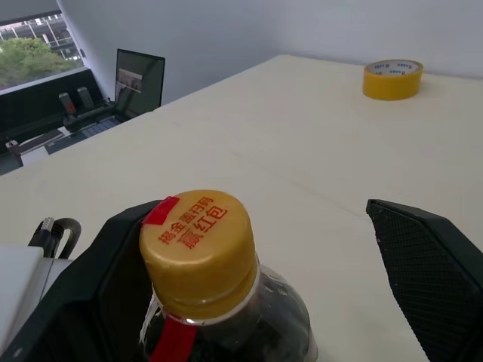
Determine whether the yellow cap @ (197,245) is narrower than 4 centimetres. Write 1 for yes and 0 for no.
1
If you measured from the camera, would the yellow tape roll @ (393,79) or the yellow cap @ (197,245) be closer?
The yellow cap
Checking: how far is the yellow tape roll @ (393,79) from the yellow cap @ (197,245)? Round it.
51 centimetres
